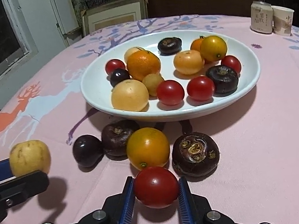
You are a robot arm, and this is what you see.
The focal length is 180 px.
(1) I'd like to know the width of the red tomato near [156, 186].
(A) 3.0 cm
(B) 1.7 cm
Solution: A
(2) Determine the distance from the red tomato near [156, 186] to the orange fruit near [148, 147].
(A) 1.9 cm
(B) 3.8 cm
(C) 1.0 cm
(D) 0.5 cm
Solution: B
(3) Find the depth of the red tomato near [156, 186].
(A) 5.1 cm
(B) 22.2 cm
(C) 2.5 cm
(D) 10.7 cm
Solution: D
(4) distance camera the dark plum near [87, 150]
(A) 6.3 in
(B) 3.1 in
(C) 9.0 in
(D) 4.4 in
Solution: A
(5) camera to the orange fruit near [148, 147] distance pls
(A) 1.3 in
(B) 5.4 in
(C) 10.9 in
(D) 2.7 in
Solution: B
